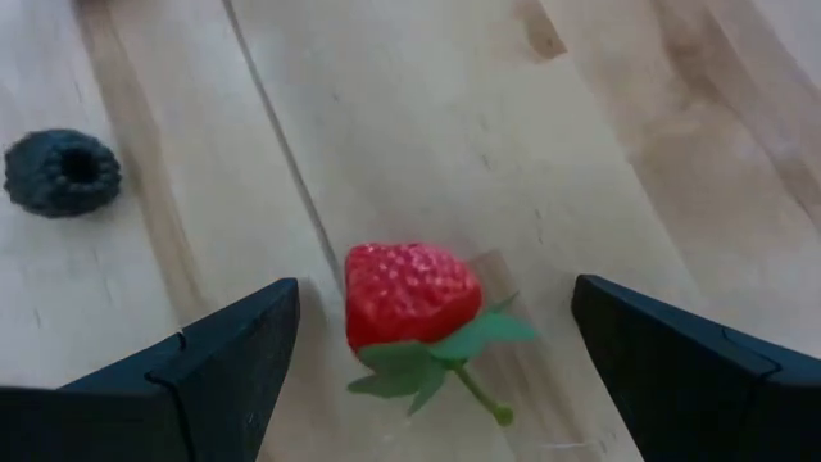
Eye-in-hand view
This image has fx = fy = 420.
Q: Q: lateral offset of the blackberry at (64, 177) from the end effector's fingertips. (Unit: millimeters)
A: 95 mm left
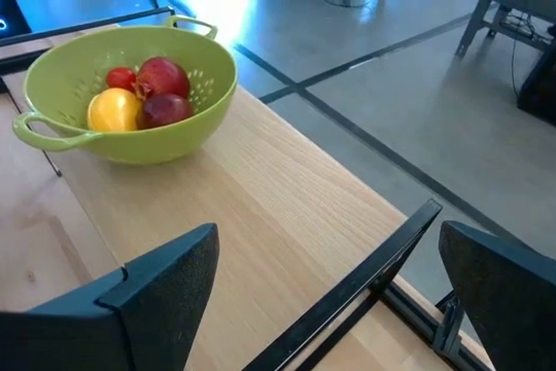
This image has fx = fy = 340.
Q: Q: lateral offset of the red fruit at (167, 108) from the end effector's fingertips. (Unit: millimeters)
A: 120 mm left
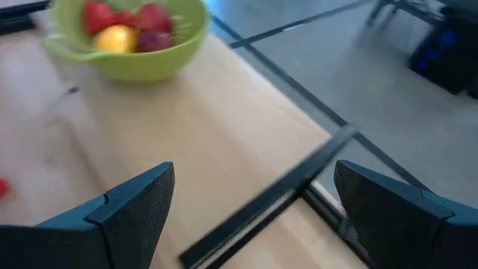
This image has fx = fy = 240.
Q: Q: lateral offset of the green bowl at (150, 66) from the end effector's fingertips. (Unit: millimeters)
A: 91 mm left
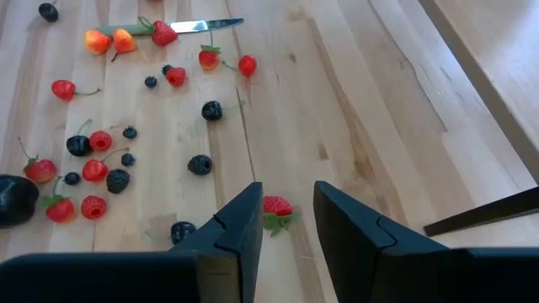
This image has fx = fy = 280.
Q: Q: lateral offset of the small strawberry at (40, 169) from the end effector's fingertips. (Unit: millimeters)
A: 267 mm left
